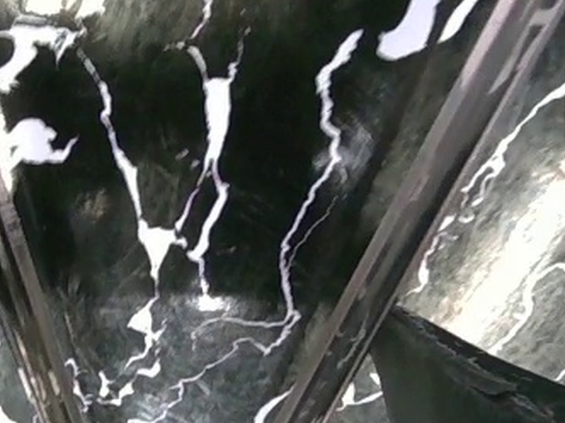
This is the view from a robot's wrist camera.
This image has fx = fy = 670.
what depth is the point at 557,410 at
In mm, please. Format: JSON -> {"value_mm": 95}
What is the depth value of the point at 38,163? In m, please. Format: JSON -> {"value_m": 0.134}
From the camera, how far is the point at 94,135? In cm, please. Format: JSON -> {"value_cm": 13.3}
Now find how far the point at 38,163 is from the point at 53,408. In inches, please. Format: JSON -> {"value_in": 2.5}
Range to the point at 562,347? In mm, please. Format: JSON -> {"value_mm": 162}
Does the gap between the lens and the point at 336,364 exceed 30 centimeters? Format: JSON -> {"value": false}
